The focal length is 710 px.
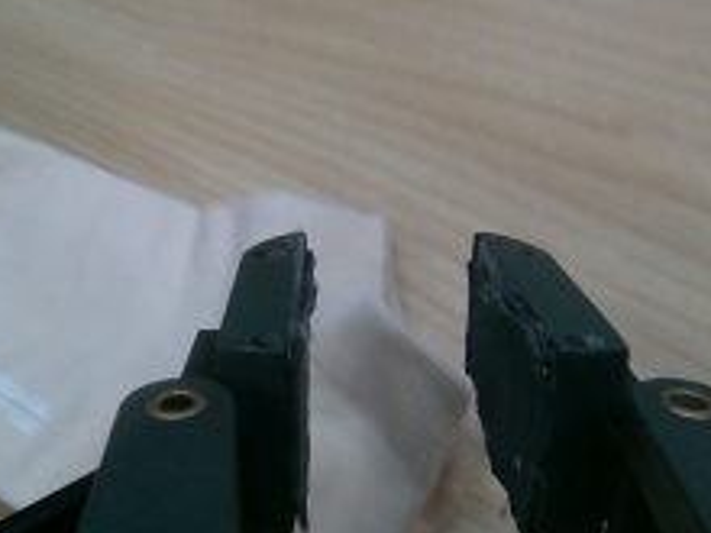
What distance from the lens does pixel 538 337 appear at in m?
0.077

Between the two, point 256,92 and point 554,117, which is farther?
point 256,92

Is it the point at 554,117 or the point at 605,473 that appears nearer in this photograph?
the point at 605,473

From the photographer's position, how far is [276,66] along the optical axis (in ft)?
0.720

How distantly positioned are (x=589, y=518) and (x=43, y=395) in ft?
0.420

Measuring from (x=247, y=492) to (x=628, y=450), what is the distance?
3.9 cm

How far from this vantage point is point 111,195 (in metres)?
0.190

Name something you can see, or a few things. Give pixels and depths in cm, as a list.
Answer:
- sock (24,321): 17.4 cm

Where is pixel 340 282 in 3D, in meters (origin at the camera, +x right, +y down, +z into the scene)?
(-0.003, 0.004, 0.162)

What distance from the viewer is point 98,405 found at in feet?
0.515

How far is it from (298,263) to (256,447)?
2.8 centimetres

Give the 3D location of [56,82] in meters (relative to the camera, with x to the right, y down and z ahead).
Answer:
(-0.103, -0.063, 0.237)

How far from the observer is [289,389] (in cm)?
7.4

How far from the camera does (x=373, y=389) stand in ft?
0.383

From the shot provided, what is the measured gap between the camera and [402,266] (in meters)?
0.167

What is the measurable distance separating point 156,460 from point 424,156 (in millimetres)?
138

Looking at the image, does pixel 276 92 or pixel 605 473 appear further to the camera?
pixel 276 92

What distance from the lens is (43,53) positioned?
9.80 inches
